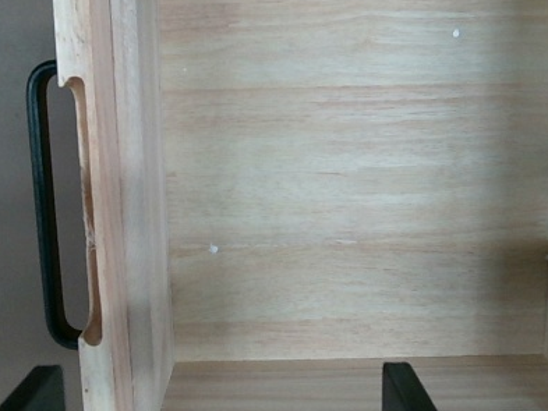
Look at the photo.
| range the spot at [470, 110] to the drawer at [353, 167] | 0.08 meters |
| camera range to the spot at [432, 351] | 0.39 meters |
